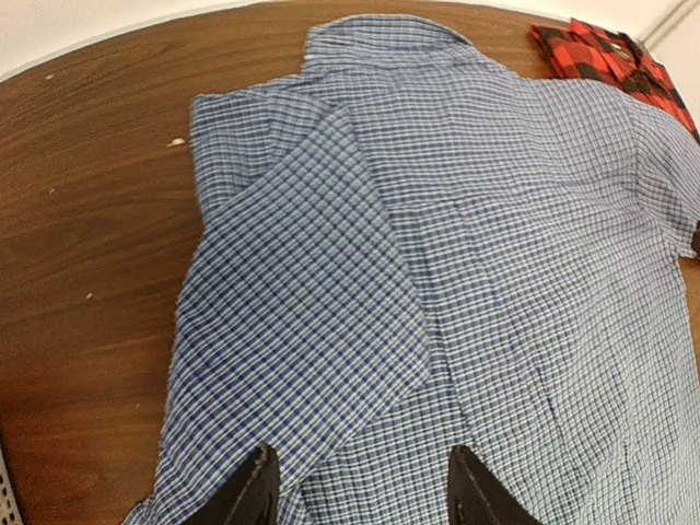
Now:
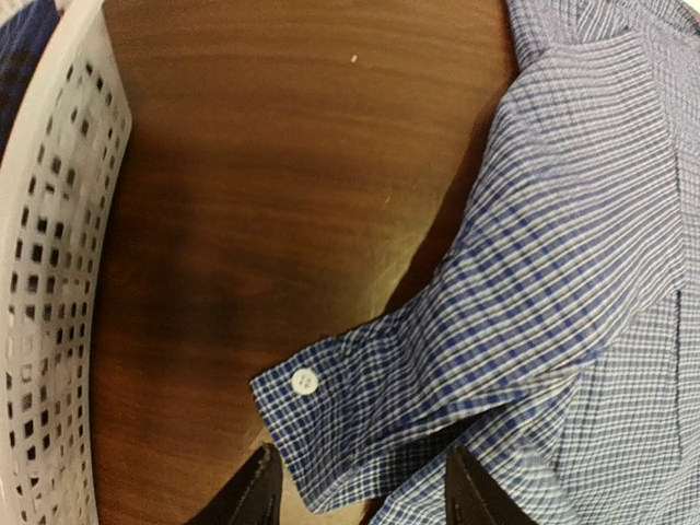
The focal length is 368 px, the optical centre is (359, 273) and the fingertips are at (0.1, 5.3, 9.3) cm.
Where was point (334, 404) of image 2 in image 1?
out of view
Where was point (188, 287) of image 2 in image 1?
[56, 489]
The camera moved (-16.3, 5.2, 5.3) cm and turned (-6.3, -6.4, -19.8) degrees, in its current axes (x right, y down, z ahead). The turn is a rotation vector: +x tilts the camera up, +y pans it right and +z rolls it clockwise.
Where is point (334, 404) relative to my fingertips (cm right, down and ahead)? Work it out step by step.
Same point in image 1: out of view, so can't triangulate
Depth by eye ≈ 15.7 cm
Right of the camera ≈ -1.1 cm
Down from the camera ≈ 5.8 cm
Offset = (right, down, depth) - fingertips = (-1.1, 5.8, 15.7) - (0.1, 5.3, 9.3) = (-1.2, 0.5, 6.4) cm
Between the fingers? no
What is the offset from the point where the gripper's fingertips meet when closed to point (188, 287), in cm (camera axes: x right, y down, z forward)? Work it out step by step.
Same point in image 1: (56, 489)
Lens distortion: too large to triangulate
Depth by eye ≈ 17.0 cm
Right of the camera ≈ -8.5 cm
Down from the camera ≈ 0.7 cm
Offset = (right, down, depth) - fingertips = (-8.5, 0.7, 17.0) - (0.1, 5.3, 9.3) = (-8.6, -4.6, 7.7) cm
Between the fingers? no
